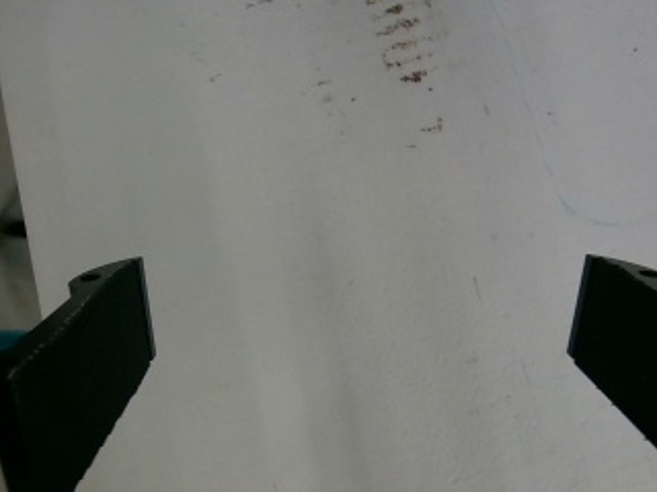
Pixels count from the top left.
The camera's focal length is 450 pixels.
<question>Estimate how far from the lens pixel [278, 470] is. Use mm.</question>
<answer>234 mm</answer>
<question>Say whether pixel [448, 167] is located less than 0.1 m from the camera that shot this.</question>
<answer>nope</answer>
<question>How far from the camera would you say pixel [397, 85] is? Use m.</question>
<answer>0.27 m</answer>
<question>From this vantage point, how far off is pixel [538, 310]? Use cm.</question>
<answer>26 cm</answer>
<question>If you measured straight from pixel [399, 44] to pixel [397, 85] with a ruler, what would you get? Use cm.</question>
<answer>3 cm</answer>
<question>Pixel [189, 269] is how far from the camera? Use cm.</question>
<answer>25 cm</answer>
